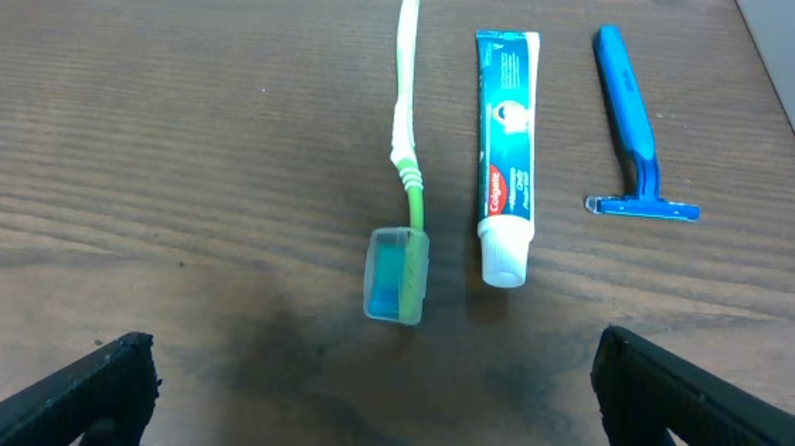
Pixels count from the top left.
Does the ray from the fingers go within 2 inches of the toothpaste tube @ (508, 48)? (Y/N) N
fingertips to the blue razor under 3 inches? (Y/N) N
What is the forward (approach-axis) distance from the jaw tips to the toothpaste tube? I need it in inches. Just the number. 6.7
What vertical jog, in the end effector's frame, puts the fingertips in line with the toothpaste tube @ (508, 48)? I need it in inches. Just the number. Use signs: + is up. 1.4
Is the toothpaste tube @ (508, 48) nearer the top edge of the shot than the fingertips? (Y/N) Y
